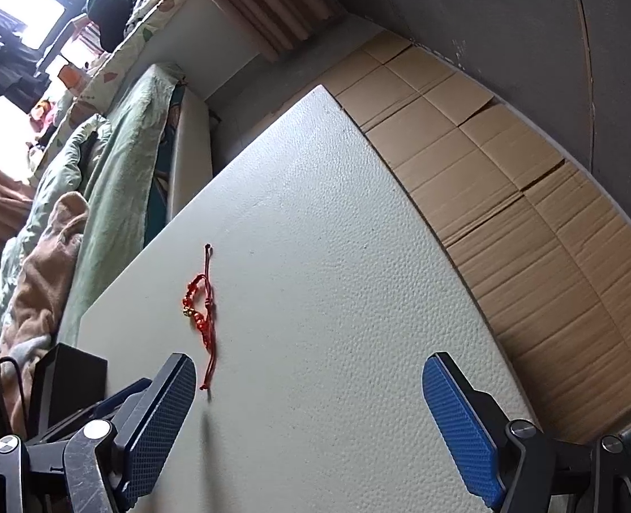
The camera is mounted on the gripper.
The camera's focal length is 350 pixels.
depth of point [546, 111] = 52.8 centimeters.
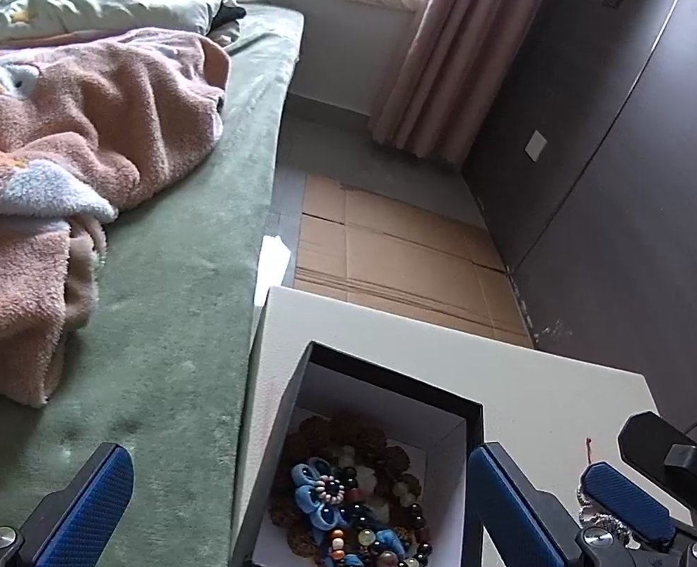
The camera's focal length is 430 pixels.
depth of point [549, 178] = 120.6 centimeters.
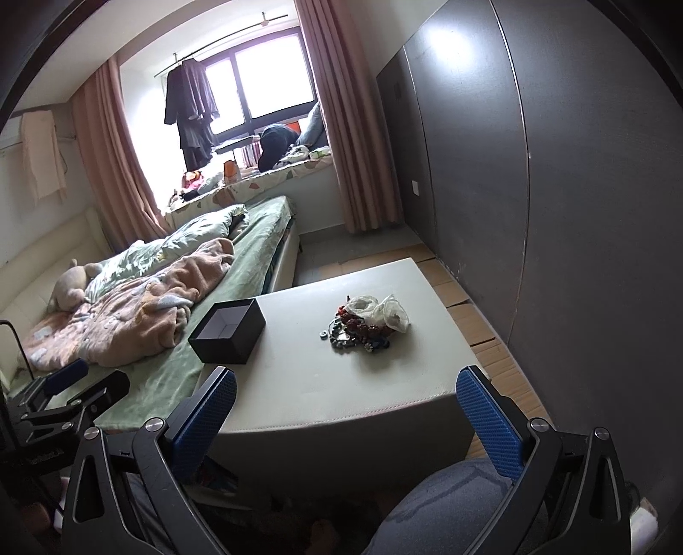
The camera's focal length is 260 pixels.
depth of point [213, 109] = 186.2 centimeters.
